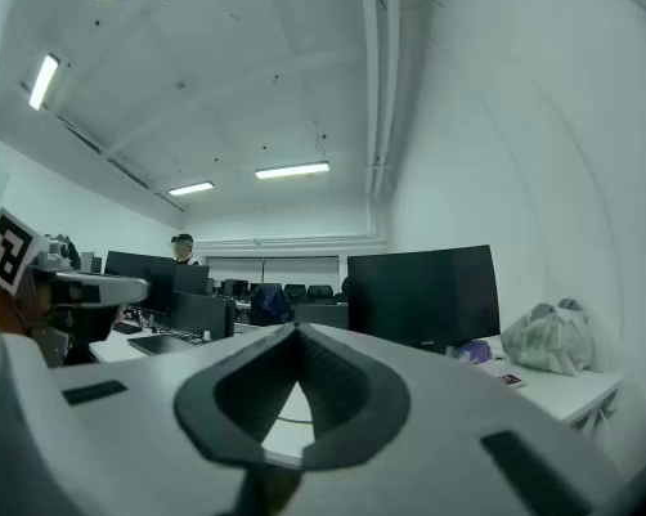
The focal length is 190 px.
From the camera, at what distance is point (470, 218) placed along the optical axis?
45.02 inches

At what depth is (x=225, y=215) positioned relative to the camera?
14.266 feet

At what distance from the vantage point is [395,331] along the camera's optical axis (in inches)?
29.25

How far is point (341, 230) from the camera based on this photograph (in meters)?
3.78

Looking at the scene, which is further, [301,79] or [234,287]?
[234,287]

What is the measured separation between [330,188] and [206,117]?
267.2 centimetres

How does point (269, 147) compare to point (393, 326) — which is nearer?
point (393, 326)

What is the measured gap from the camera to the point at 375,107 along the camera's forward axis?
158.9 centimetres

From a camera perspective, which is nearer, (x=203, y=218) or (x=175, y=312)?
(x=175, y=312)

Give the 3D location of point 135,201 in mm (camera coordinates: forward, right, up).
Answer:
(3241, -4467, 1232)

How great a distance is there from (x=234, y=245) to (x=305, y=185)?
211.2 centimetres

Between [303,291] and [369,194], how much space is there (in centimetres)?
219.3

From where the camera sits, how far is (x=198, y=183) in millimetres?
2960

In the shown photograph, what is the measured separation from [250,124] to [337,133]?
4.439 ft

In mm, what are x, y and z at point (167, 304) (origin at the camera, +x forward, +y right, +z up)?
(959, -926, -314)

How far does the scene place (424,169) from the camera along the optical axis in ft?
5.84

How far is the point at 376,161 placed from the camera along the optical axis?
2.66 meters

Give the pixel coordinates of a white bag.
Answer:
(548, 341)
